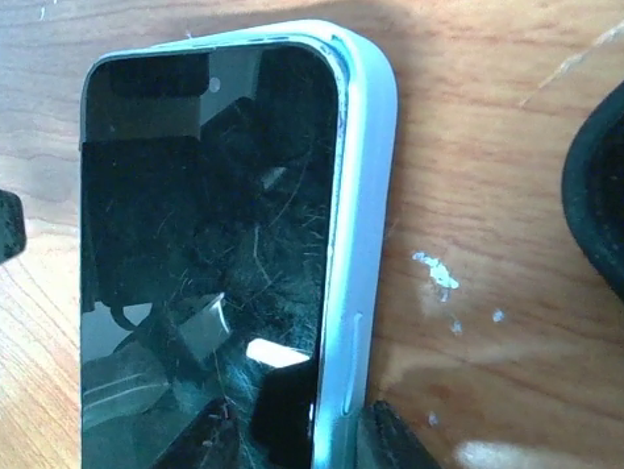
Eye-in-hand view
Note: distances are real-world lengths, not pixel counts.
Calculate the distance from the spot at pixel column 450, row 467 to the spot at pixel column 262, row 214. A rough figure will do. about 0.05 meters
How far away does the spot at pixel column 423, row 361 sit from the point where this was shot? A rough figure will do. about 0.09 meters
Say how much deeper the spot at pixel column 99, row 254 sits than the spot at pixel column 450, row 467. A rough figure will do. about 0.03 meters
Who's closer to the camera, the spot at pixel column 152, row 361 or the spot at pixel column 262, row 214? the spot at pixel column 262, row 214
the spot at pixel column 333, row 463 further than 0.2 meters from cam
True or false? false
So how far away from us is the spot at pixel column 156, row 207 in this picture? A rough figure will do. about 0.11 meters
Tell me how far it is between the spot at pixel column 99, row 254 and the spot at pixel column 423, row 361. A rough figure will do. about 0.08 meters
